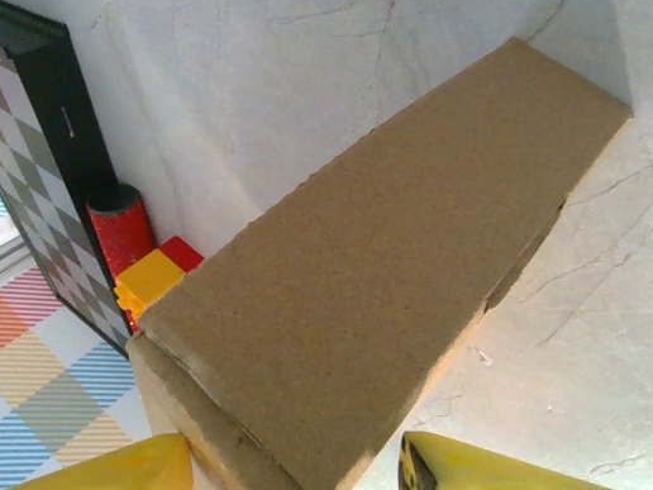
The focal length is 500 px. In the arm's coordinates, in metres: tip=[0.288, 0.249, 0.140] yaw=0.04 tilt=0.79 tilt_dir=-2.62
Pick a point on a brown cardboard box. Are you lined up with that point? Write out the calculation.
Brown cardboard box: at (291, 350)
Where the gripper would land, going straight down: (295, 456)
Offset right in the picture ≈ -0.005 m
Offset up in the picture ≈ 0.023 m
Picture right, in the arm's axes = (cos(yaw), sin(yaw)) = (cos(0.04), sin(0.04)) = (0.999, 0.040)
Picture up, in the arm's axes = (-sin(yaw), cos(yaw)) = (-0.040, 0.999)
Move = offset right × picture right + offset up × picture up = -0.005 × (0.999, 0.040) + 0.023 × (-0.040, 0.999) = (-0.006, 0.023) m
Goal = tip + move = (0.288, 0.249) + (-0.006, 0.023) = (0.282, 0.272) m
Length of the move = √((-0.006)² + 0.023²) = 0.024 m
Lined up (within 0.02 m)? 0.024 ≥ 0.02, so no
